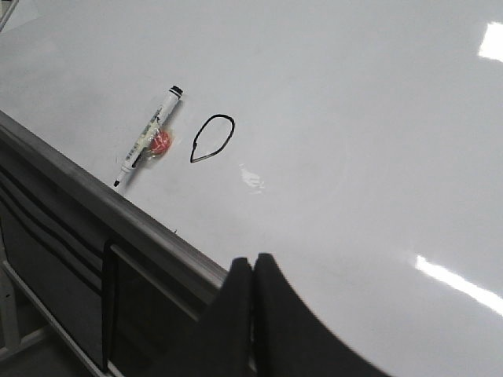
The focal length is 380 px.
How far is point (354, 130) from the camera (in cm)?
36.7
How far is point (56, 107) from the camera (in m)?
0.57
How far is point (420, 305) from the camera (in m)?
0.30
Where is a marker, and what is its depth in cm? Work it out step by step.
Location: (142, 144)
Edge pixels: (115, 186), (178, 88)
Size in the image = √((178 − 115)² + (186 − 88)²) = 117 px
Physical size ≈ 14.2 cm
Depth = focal length × physical size ÷ size in the image = 380 × 14.2 ÷ 117 = 46.1 cm
